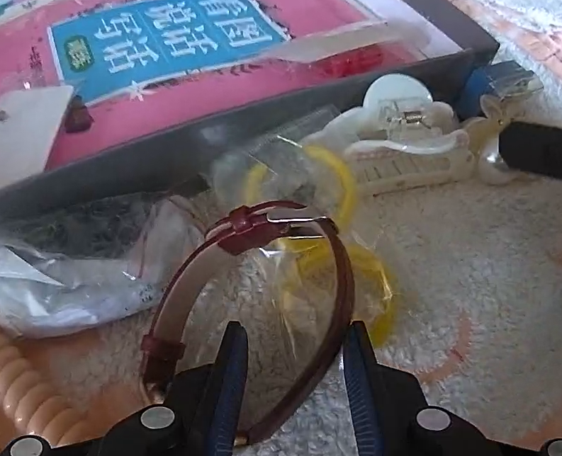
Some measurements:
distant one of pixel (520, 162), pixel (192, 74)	pixel (192, 74)
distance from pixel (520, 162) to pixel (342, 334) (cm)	9.3
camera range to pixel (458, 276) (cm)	15.0
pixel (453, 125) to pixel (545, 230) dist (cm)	6.1
